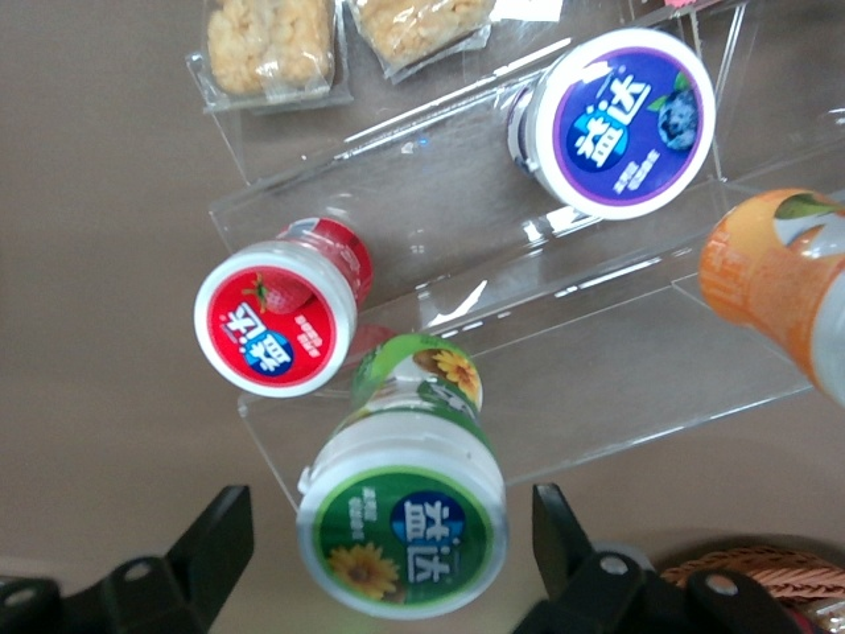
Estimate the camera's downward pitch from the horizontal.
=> 71°
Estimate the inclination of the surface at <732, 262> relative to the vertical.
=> 5°
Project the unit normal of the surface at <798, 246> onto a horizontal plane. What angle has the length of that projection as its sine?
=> 84°
